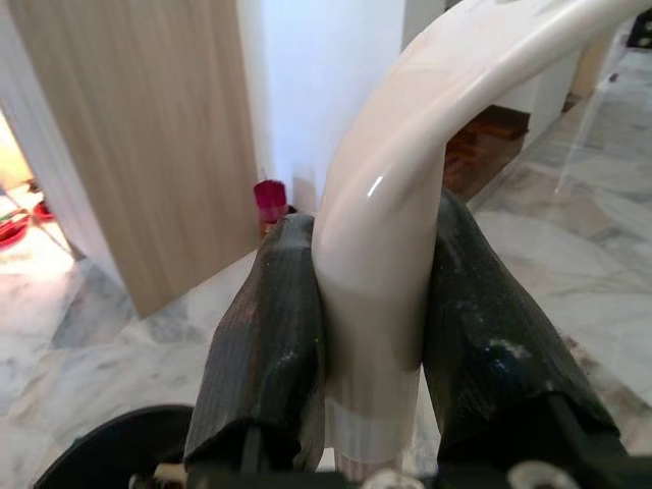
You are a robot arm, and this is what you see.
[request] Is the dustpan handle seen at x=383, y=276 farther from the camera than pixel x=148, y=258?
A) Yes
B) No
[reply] B
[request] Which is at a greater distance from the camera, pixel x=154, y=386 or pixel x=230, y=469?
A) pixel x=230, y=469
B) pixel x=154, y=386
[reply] B
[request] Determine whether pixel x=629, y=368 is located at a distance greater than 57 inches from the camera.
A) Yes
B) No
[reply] B
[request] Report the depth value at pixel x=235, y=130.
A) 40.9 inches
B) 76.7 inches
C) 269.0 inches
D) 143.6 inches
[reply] A
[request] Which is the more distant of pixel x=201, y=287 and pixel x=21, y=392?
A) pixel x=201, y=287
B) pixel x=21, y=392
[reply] A
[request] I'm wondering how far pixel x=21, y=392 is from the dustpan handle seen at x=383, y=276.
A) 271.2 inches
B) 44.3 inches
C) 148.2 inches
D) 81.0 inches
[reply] B
